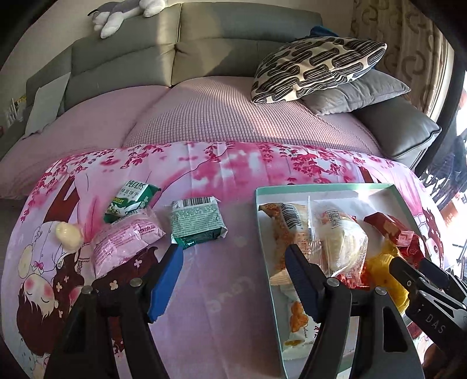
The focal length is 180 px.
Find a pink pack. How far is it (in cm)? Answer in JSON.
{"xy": [125, 239], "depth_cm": 16.6}
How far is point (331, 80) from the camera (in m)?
0.327
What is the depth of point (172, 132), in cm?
36.4
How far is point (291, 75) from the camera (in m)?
0.366
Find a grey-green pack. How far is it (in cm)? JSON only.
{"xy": [198, 223], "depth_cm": 19.3}
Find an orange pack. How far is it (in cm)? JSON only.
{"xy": [287, 230], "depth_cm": 17.6}
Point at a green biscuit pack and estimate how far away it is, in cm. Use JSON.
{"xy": [131, 201], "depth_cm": 21.0}
